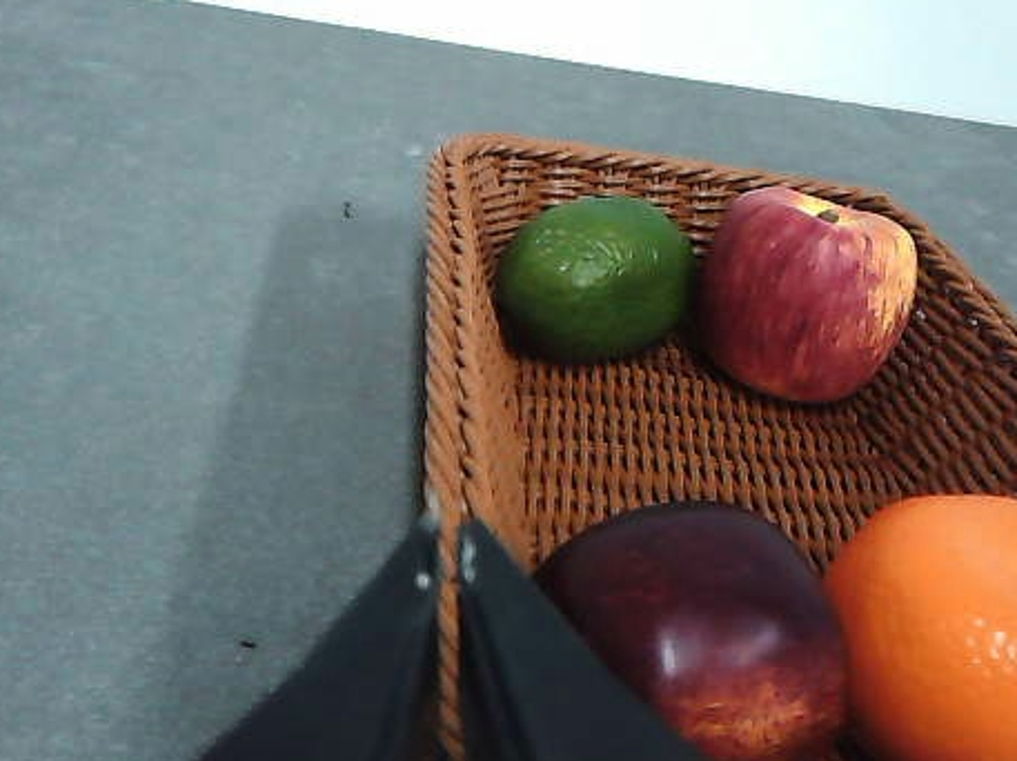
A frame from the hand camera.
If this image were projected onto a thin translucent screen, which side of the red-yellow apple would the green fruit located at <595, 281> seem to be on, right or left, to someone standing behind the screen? Right.
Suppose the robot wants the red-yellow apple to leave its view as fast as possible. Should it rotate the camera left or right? Left.
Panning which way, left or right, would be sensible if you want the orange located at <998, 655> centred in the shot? Right.
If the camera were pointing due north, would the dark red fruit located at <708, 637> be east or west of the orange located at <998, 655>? West.
